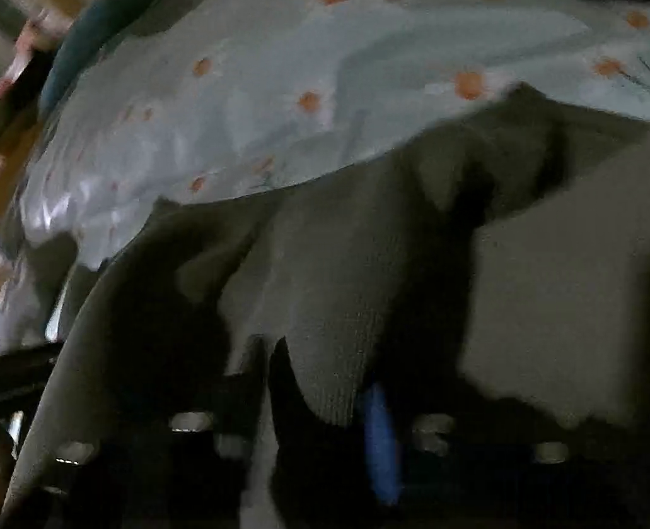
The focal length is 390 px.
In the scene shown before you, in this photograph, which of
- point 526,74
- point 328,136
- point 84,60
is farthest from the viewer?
point 84,60

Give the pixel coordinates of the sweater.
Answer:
[346, 290]

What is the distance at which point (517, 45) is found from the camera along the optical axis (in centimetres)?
21.3

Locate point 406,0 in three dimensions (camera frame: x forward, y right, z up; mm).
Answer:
(231, 60, 192)

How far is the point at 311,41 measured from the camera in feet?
0.886

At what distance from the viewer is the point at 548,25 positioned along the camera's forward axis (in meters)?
0.202

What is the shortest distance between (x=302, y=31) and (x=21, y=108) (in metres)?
1.155

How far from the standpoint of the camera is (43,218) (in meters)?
0.507

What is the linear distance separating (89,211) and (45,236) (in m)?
0.163

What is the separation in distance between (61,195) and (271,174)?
1.312 feet

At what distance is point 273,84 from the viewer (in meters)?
0.289

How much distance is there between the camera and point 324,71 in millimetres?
265

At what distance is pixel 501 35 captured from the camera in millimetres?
216

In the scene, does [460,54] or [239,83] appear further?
[239,83]

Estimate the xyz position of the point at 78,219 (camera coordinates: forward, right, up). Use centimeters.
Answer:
(46.5, -34.8, 6.3)

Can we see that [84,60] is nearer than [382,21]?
No

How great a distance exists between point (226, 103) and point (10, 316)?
442 millimetres

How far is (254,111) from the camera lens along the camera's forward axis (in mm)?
300
